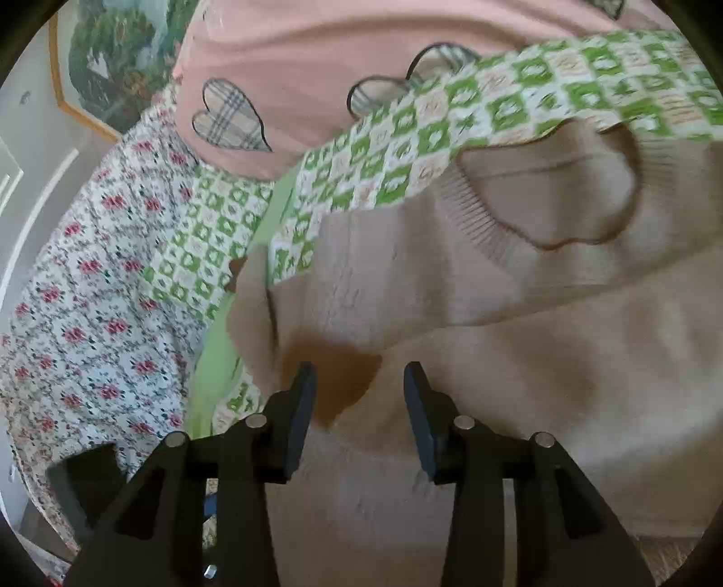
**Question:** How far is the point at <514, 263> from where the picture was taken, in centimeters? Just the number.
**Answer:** 14.3

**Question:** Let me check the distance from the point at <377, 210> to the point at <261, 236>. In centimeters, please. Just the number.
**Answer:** 33.5

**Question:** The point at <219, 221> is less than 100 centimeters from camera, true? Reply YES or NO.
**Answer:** YES

